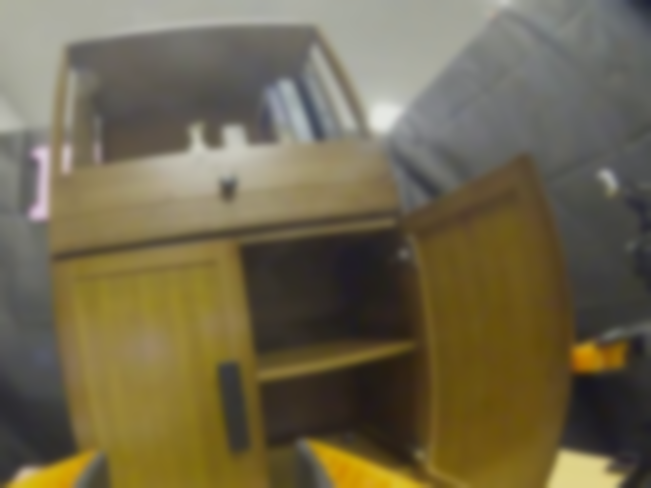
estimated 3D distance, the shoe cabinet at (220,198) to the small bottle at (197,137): 17 inches.
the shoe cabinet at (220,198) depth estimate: 21 inches.
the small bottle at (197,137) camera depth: 34 inches.
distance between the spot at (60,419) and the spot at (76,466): 46 inches.
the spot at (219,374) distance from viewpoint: 19 inches.
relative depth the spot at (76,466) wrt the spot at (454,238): -17 inches.
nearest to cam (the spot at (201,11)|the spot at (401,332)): The spot at (401,332).
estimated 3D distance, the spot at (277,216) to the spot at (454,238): 11 inches.
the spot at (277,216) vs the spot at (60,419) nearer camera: The spot at (277,216).
